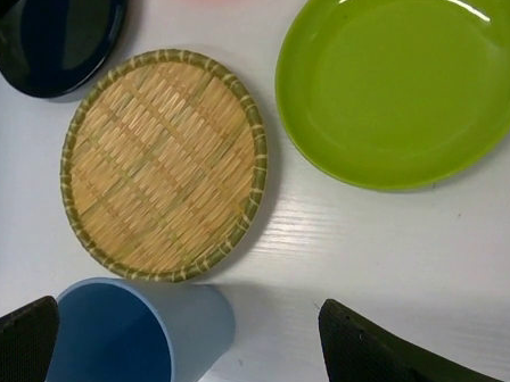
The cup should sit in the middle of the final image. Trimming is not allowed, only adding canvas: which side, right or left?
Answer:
Left
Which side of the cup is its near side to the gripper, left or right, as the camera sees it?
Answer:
Right
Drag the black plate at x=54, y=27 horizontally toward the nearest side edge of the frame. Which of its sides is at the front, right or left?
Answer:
Left
